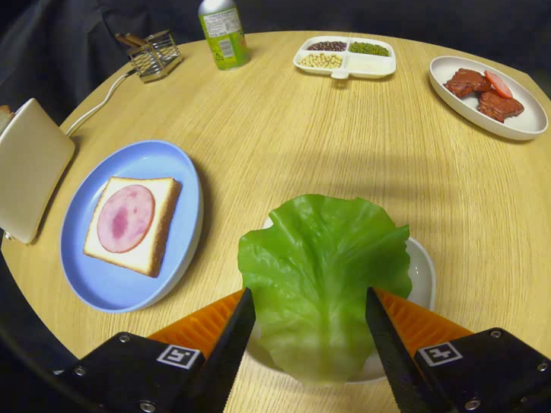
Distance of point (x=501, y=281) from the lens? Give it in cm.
~13.8 cm
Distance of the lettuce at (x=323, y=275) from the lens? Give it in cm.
~13.8 cm
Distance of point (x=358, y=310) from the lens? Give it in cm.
~12.9 cm
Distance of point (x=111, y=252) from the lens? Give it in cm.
~20.4 cm
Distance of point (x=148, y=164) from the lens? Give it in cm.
~26.6 cm
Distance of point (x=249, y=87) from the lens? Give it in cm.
~32.9 cm
